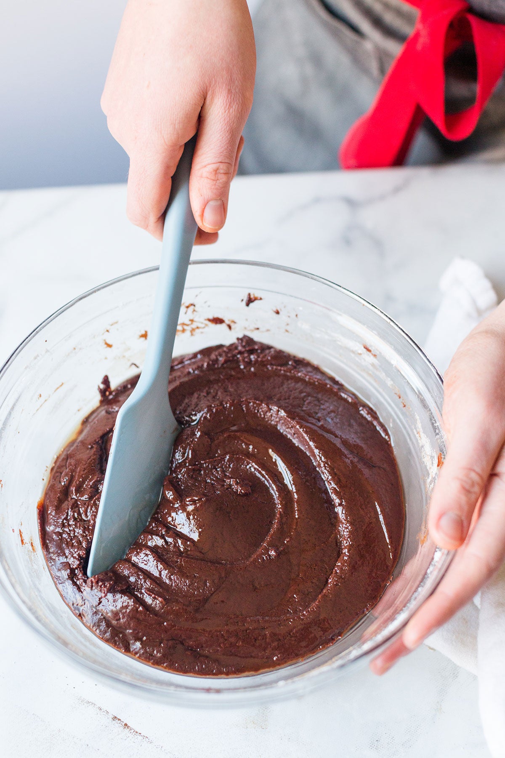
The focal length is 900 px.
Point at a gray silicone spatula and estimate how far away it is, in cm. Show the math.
Pixel: (148, 398)
Endpoints: (109, 568), (194, 137)
Size in the image = √((194 - 109)² + (568 - 137)²) = 439 px
Actual size ≈ 22.7 cm
Depth = focal length · actual size / size in the image = 900 · 22.7 / 439 = 46.5 cm
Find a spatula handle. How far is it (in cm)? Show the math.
Pixel: (170, 273)
Endpoints: (157, 385), (195, 135)
Size in the image = √((195 - 157)² + (385 - 135)²) = 253 px
Actual size ≈ 13.1 cm
Depth = focal length · actual size / size in the image = 900 · 13.1 / 253 = 46.6 cm
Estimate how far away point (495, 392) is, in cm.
45.0
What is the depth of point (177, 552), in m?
0.46
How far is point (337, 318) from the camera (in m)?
0.54
